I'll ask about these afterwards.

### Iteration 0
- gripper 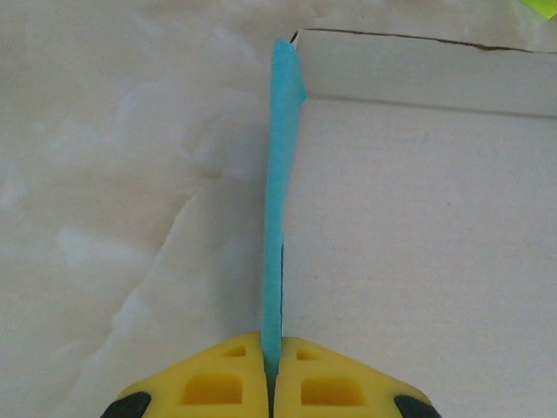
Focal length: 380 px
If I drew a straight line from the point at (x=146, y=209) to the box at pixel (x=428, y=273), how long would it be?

Approximately 3.7 in.

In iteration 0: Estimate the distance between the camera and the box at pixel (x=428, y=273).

That's 5.1 in.


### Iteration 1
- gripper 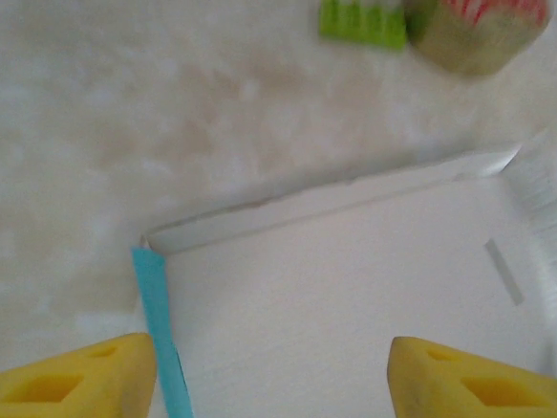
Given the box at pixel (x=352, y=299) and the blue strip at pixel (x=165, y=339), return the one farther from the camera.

My answer is the box.

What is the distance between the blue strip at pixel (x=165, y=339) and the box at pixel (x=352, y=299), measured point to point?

3.8 in

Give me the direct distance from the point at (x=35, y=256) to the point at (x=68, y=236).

Close to 0.7 in.

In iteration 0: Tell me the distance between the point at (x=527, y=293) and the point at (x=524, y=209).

Straight line: 1.2 in.

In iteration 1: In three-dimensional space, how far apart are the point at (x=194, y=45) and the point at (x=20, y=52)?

Straight line: 4.0 in.


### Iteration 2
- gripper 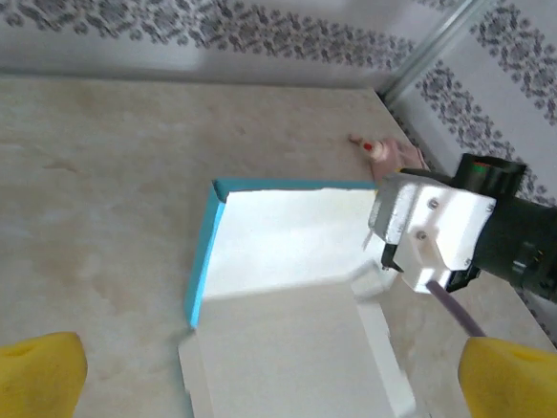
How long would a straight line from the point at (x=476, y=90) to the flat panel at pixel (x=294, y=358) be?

~23.5 in

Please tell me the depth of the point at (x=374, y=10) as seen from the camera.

It's 23.3 in away.

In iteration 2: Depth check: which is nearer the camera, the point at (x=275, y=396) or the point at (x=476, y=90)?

The point at (x=275, y=396) is closer to the camera.

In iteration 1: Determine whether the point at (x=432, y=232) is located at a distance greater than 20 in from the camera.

No

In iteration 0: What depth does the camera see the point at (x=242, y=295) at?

I'd estimate 4.4 in.

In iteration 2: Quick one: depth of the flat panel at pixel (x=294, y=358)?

About 14.2 in.

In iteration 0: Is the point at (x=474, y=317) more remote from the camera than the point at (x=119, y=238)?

Yes

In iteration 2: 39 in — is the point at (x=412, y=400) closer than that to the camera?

Yes

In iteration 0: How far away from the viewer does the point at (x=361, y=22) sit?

It's about 6.5 in away.

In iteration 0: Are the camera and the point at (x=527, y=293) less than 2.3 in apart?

No

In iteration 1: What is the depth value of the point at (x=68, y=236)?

Approximately 7.3 in.

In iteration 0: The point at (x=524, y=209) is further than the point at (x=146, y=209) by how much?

Just about 1.4 in.

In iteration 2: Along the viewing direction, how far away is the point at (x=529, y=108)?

24.9 in from the camera.

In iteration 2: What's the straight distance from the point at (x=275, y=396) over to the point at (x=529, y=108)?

Close to 24.3 in.

